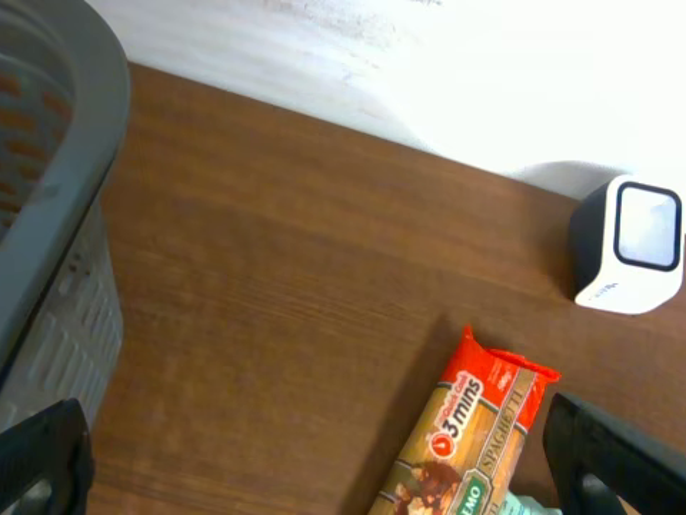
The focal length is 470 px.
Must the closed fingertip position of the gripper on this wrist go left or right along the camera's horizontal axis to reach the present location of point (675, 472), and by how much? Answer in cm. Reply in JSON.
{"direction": "right", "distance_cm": 5.2}

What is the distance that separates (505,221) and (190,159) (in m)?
0.361

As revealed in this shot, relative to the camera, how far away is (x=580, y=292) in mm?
501

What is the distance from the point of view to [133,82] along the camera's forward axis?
0.517 meters

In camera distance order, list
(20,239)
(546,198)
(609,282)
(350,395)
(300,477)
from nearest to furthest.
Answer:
(20,239) < (300,477) < (350,395) < (609,282) < (546,198)

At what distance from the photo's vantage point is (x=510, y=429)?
0.393 meters

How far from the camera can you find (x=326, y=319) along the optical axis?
44.5cm

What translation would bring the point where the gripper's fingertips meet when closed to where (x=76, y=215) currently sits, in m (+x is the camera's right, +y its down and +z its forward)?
(-0.082, -0.048, 0.053)

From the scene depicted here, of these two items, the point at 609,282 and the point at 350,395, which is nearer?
the point at 350,395

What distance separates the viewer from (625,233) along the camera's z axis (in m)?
0.476

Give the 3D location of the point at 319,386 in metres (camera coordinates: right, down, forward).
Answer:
(-0.022, 0.116, 0.416)

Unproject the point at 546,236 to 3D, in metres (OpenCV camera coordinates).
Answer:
(0.236, -0.024, 0.549)

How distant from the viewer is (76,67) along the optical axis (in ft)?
0.556

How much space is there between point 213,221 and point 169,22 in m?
0.221

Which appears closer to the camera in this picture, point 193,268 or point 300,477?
point 300,477

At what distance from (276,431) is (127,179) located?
289 millimetres

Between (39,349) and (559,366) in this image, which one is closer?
(39,349)

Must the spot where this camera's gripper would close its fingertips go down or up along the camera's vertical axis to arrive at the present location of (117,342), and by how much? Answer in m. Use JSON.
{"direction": "down", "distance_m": 0.036}

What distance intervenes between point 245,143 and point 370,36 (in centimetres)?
17.3

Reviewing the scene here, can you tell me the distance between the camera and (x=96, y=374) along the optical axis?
1.038 ft

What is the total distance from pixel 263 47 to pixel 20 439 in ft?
1.601

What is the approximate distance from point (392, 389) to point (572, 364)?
19.7 centimetres

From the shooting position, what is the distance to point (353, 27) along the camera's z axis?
0.450 meters

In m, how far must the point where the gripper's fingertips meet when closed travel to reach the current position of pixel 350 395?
0.336

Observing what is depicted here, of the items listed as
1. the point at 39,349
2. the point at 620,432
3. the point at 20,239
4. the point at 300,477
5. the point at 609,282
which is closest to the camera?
the point at 620,432

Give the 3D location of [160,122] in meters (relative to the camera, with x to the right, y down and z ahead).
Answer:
(-0.201, -0.149, 0.501)

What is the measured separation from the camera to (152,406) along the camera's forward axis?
377mm
